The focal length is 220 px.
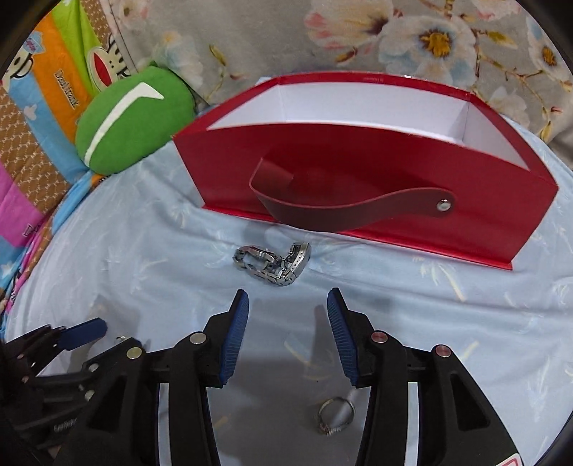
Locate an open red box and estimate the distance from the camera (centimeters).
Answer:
(358, 168), 13.0 centimeters

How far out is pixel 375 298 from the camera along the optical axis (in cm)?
13.6

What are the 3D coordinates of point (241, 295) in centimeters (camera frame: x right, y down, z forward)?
(-2.4, 2.8, 11.0)

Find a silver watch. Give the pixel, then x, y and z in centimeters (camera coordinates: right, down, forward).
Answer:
[273,263], at (-1.0, 1.6, 15.7)

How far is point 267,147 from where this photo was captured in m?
0.145

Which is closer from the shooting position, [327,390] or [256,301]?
[327,390]

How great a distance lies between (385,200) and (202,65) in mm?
558

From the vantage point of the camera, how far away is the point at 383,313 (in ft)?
0.419

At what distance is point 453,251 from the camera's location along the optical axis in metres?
0.143

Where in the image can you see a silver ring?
(335, 415)

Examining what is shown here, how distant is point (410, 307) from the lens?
0.125 m

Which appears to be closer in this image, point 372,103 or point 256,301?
point 256,301

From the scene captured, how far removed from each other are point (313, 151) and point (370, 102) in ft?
0.798

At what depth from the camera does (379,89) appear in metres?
0.257

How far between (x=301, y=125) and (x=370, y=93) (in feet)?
0.797

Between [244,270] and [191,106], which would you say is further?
[191,106]

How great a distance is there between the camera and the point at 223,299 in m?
0.154

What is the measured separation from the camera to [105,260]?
0.696 ft

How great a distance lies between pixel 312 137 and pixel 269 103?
0.236 m

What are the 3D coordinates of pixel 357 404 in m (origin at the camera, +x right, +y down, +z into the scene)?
(0.039, 0.091, 0.095)
